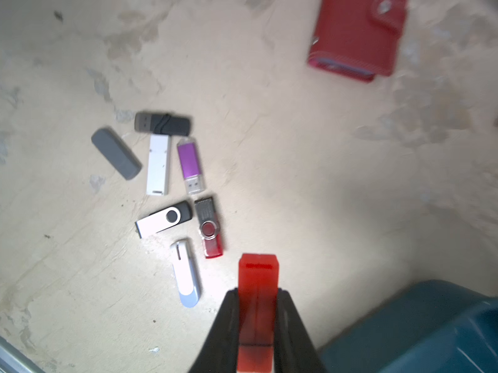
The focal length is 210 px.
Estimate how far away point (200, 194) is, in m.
0.217
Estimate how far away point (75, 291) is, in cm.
21.5
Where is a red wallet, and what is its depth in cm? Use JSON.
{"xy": [359, 27], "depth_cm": 20.0}
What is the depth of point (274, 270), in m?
0.084
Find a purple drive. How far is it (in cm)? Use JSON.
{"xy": [187, 149], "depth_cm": 21.1}
